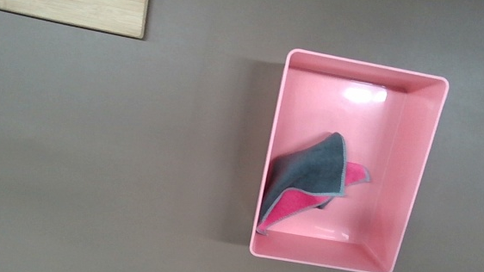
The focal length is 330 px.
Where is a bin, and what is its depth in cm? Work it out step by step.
Position in the image: (423, 145)
Edges: (327, 267), (369, 63)
Size in pixels = sqrt((369 - 327)**2 + (267 - 63)**2) = 208 px
Actual size ~ 32.3 cm
Depth = focal length * actual size / size in pixels = 330 * 32.3 / 208 = 51.2 cm
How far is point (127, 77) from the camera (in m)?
0.568
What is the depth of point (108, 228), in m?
0.629
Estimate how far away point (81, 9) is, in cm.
53.3
